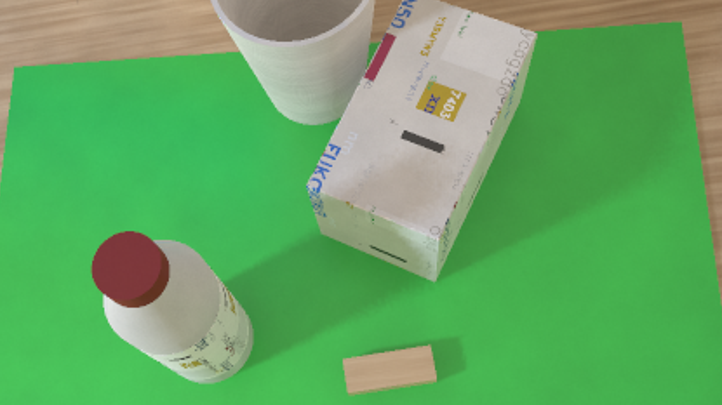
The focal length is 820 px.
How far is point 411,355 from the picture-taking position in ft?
1.47

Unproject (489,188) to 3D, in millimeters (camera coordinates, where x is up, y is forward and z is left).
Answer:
(7, 491, -74)

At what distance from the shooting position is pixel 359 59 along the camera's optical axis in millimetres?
462

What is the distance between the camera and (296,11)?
0.51 metres

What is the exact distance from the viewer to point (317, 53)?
419mm

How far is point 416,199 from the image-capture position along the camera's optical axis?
1.350 ft

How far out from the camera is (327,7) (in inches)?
19.82

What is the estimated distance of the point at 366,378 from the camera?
1.455 ft

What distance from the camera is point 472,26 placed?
1.459 ft

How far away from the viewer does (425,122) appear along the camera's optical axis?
1.399 feet
